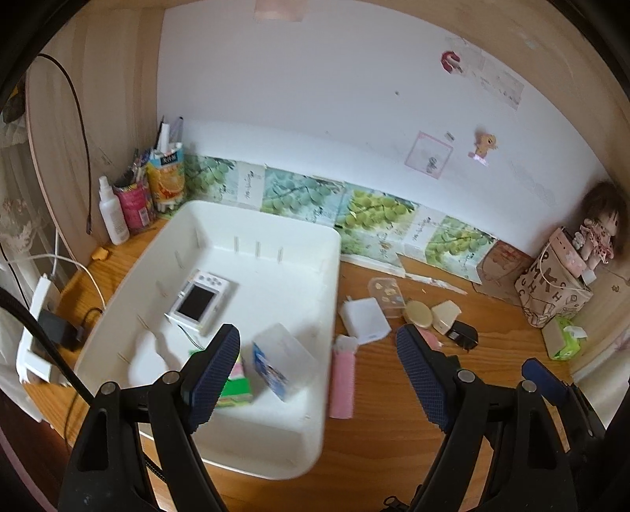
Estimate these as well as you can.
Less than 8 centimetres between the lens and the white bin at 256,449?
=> No.
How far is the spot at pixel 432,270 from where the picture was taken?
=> 46.7 centimetres.
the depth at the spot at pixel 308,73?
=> 30.4 centimetres.
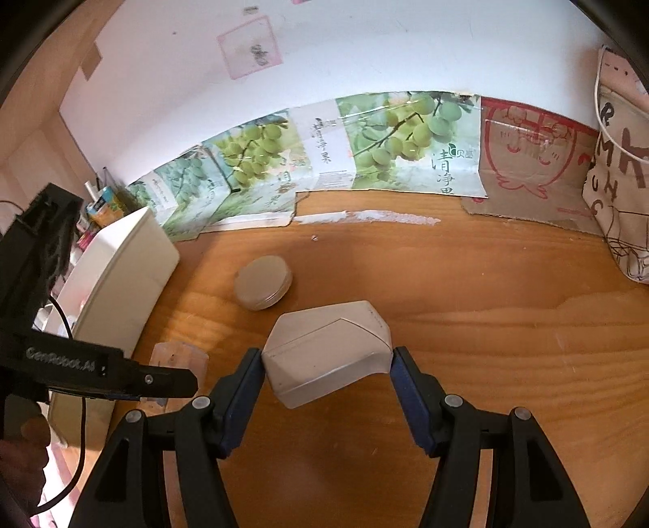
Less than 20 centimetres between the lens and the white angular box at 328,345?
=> Yes.
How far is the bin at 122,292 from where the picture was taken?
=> 20.8 centimetres.
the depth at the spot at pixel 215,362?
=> 19.0 centimetres.
